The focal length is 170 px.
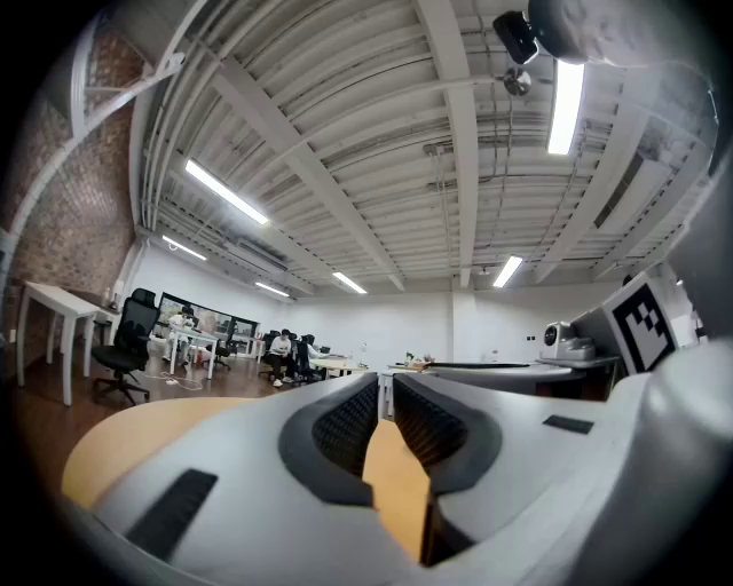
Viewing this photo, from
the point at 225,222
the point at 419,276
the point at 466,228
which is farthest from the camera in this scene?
the point at 419,276

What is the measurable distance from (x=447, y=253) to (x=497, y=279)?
1.07 metres

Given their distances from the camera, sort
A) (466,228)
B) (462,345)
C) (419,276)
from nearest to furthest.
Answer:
1. (466,228)
2. (462,345)
3. (419,276)

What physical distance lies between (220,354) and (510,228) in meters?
5.72

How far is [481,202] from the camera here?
1.88 metres

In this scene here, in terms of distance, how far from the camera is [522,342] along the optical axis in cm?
313.8

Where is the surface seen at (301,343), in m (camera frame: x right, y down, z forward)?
(-1.420, 1.054, 3.111)

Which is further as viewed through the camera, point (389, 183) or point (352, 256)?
point (352, 256)

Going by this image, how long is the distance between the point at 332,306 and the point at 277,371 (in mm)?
2277

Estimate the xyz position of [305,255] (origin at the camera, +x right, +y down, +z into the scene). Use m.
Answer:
(-1.432, -0.699, 3.357)

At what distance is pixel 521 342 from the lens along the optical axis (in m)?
3.15

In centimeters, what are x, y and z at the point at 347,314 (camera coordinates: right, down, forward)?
(-73.4, 65.6, 454.7)

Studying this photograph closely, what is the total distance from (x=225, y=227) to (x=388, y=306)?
13.282ft

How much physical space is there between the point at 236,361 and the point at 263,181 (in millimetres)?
3923

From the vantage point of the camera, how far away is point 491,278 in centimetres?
376.5

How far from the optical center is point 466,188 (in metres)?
1.52

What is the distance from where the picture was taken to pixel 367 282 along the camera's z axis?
4672mm

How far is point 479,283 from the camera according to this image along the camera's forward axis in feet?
12.56

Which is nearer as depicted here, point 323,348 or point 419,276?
point 323,348

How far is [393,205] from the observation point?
7.040 feet

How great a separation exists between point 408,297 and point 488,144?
350.6 cm

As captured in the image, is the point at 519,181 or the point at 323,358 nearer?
the point at 519,181

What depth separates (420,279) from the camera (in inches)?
170.99
